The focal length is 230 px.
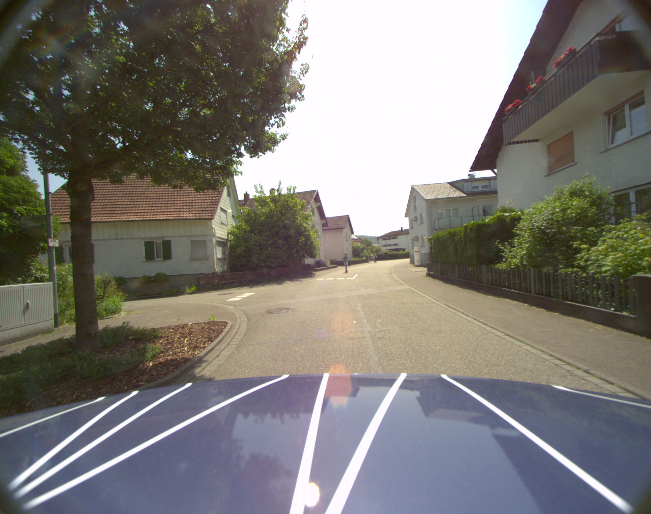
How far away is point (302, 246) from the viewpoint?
64.6ft

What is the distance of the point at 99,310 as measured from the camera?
7.04m

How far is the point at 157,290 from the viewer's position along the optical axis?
13.1 metres

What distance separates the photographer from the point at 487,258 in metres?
8.38

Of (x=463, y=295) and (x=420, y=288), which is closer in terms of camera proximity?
(x=463, y=295)

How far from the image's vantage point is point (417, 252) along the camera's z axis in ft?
87.0

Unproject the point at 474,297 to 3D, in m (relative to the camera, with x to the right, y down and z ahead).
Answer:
(5.19, 1.34, 8.03)

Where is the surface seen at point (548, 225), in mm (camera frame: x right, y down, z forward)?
(5874, -900, 6065)

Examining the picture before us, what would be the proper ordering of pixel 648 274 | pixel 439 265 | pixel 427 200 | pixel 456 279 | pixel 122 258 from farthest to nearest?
pixel 427 200 > pixel 122 258 > pixel 439 265 > pixel 456 279 > pixel 648 274

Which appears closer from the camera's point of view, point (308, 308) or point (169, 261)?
point (308, 308)

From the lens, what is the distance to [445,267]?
11.6 metres

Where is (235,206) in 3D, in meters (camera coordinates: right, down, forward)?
(-8.83, -5.19, 22.23)

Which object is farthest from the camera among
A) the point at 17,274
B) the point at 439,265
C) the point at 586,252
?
the point at 439,265

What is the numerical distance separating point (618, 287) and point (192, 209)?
1932 cm

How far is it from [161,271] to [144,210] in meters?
4.36

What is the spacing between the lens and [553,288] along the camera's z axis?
5.32m

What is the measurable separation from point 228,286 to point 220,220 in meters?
6.24

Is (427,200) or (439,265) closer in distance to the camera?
(439,265)

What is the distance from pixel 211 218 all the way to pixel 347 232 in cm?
3232

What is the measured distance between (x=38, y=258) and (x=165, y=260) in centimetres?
861

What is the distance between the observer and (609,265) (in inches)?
171

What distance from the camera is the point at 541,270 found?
19.4 feet

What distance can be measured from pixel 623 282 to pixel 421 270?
17.7 m
